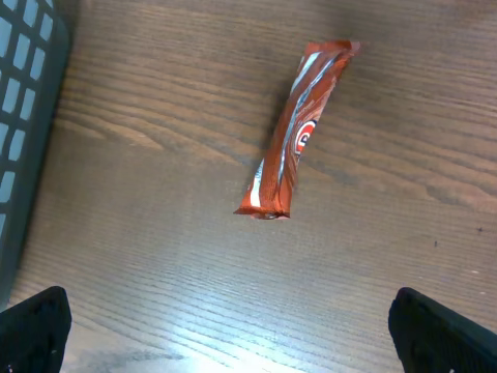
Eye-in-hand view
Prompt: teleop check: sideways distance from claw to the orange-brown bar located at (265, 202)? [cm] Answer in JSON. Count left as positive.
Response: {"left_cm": -3.0}

